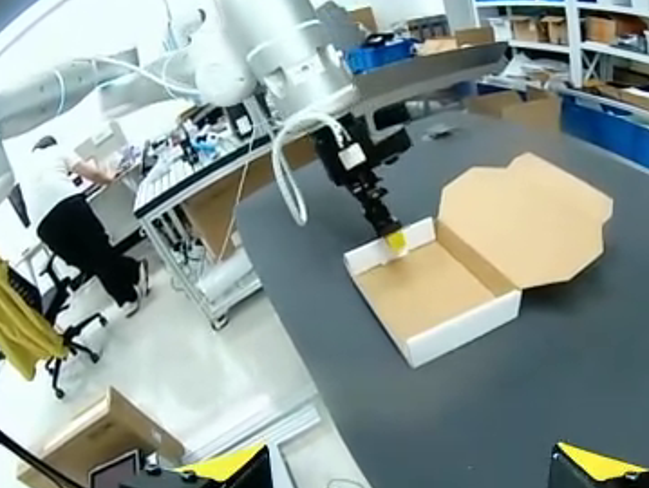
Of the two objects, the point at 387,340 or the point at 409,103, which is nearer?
the point at 387,340

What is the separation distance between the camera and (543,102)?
6.391ft

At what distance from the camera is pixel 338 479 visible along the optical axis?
100.9 cm

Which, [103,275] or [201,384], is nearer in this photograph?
[201,384]

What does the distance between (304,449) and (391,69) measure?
191.9 cm

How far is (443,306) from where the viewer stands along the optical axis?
17.34 inches

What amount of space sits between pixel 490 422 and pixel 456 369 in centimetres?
7.2

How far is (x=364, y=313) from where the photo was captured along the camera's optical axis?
1.574ft

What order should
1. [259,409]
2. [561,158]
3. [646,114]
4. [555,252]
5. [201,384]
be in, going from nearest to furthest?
[555,252]
[561,158]
[259,409]
[201,384]
[646,114]

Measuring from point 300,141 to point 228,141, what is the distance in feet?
1.110

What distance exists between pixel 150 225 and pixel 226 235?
0.440 meters

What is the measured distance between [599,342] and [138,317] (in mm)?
2577

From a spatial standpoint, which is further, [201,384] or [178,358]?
[178,358]

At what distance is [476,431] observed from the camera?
29.8 cm

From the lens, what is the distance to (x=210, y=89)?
44.8 cm

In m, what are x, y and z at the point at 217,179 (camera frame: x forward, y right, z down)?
(1.724, -0.504, -0.309)

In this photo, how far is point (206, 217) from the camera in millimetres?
1781

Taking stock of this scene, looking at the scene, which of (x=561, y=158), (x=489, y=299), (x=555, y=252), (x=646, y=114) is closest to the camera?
(x=555, y=252)

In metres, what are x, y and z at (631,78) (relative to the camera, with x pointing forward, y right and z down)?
(2.255, 2.427, -1.617)

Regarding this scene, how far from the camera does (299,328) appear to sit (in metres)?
0.503

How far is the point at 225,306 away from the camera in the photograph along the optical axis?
1812 millimetres

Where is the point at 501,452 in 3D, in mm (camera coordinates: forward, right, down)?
(271, 152, 182)

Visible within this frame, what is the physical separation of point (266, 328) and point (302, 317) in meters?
1.270
